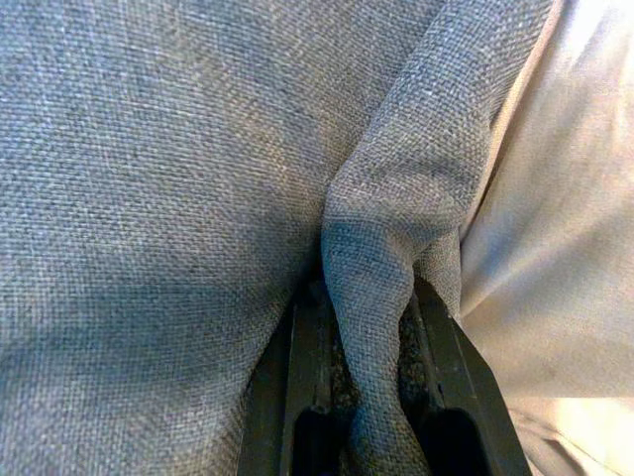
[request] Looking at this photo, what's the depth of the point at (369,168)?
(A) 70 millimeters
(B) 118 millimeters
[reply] (A)
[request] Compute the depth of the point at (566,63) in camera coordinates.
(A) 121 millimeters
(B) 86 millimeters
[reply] (B)
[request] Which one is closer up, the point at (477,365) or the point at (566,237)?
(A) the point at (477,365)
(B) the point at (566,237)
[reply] (A)
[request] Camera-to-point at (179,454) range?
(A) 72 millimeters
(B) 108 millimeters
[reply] (A)
